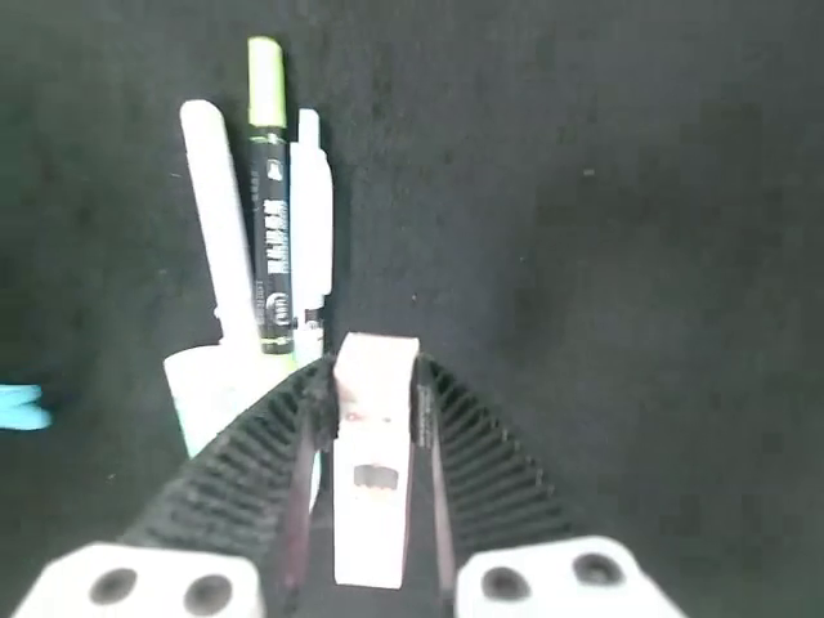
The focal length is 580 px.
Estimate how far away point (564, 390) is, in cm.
21.4
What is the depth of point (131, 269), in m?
0.202
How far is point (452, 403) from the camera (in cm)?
11.7
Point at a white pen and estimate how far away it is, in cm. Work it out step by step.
Pixel: (310, 174)
Edge pixels: (291, 238), (332, 238)
Size in pixels = 332 - 291 = 41 px
Real size ≈ 1.3 cm
Depth = focal length * real size / size in pixels = 580 * 1.3 / 41 = 18.4 cm
